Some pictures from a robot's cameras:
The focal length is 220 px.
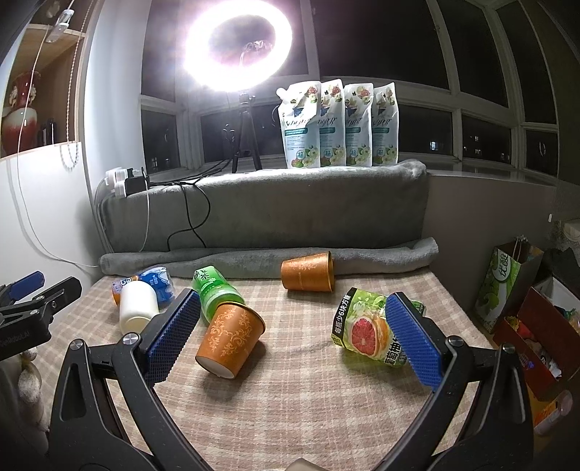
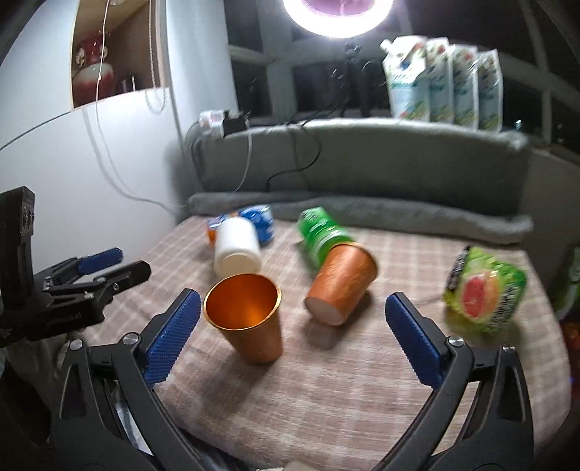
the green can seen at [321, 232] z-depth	0.31 m
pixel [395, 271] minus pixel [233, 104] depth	-0.44 m
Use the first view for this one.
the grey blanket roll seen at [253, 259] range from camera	0.43 m
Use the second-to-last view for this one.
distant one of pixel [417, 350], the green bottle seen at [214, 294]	The green bottle seen at [214, 294]
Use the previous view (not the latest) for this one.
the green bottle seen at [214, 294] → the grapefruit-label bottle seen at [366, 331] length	0.21 m
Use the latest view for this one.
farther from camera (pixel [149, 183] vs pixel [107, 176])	Pixel [149, 183]
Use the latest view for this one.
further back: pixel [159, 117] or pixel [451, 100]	Pixel [159, 117]
